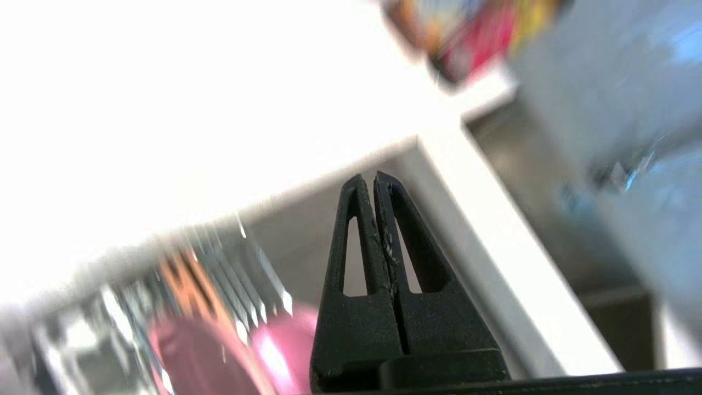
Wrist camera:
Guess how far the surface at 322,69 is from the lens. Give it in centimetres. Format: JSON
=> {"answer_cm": 38.3}
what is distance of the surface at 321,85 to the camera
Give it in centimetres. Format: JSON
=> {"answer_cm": 37.7}
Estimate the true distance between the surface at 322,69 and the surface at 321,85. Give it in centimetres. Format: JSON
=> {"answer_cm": 2.0}
